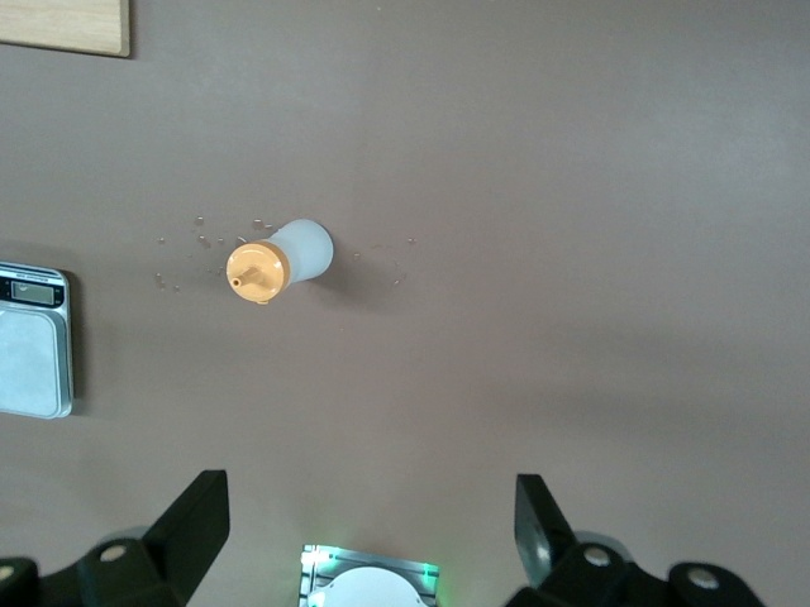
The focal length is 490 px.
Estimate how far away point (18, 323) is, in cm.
60.5
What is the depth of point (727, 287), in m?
0.567
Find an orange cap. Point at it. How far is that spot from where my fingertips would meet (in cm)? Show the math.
Where the fingertips would meet: at (376, 484), depth ≈ 16.4 cm
Orange cap: at (257, 264), depth ≈ 43.4 cm
Forward = object depth - fingertip depth = 43.4 - 16.4 = 27.0 cm
Right of the fingertips ≈ -12.3 cm
Down from the fingertips ≈ -9.6 cm
Distance = √(forward² + right² + down²) = √(27.0² + (-12.3)² + (-9.6)²) = 31.2 cm
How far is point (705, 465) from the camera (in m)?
0.623
